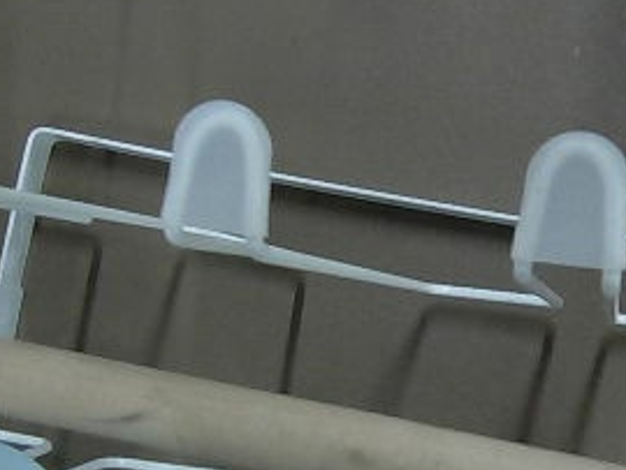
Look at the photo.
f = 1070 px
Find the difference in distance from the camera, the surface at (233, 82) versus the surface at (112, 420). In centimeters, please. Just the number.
18.9
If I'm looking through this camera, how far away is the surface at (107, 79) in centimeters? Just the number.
39.0
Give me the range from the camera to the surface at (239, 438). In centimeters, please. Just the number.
18.5
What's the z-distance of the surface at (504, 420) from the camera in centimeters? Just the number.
34.3
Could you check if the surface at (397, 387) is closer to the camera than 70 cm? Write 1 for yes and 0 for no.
1
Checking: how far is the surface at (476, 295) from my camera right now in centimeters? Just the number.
34.7
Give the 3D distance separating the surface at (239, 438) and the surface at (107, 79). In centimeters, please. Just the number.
23.1
